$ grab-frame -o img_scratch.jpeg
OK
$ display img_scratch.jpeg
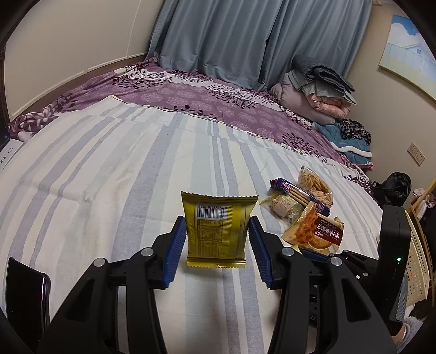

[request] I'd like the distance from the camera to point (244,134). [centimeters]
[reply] about 59.6 centimeters
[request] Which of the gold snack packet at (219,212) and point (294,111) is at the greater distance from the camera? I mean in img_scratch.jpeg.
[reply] point (294,111)
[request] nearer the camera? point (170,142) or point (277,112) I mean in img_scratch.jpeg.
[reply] point (170,142)
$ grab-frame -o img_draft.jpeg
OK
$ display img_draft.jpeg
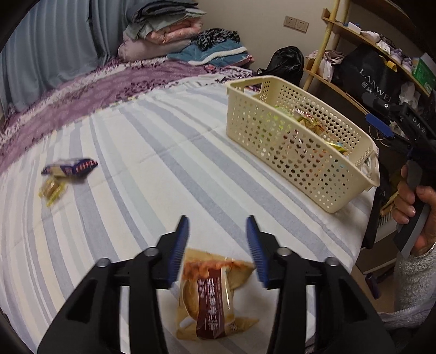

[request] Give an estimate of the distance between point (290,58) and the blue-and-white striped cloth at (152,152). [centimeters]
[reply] about 90.7 centimeters
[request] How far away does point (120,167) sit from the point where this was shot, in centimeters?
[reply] about 24.6 centimeters
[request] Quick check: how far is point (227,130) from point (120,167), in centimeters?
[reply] about 20.4 centimeters
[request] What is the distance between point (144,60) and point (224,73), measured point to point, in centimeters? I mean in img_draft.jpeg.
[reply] about 63.9 centimeters
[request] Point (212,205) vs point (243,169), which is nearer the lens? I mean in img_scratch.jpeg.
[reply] point (212,205)
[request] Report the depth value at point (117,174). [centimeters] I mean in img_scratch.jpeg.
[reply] about 21.3 centimeters
